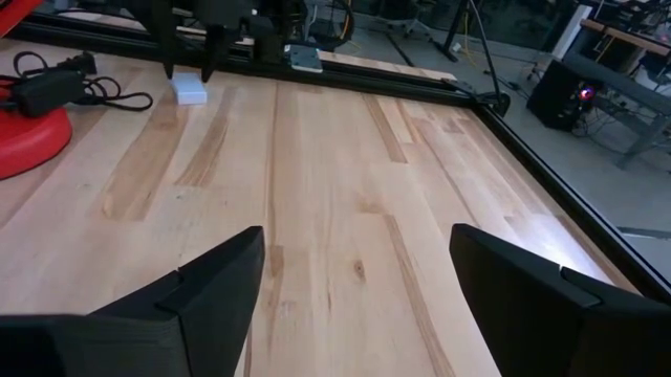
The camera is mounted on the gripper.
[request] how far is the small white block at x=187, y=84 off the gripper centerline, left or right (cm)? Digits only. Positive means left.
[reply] 20
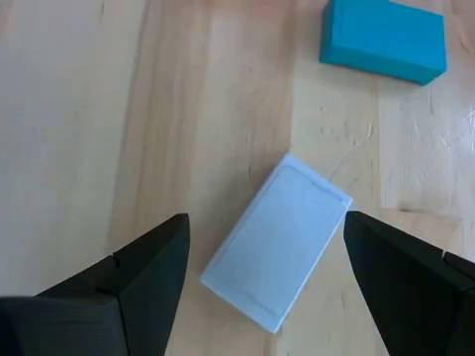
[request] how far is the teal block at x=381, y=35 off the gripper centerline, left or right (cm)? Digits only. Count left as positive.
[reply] -6
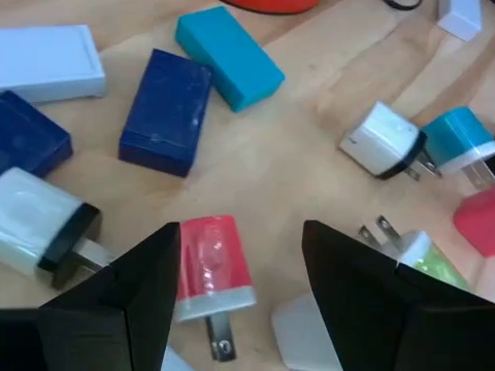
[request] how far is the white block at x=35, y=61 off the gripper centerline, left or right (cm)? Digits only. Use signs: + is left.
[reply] 9
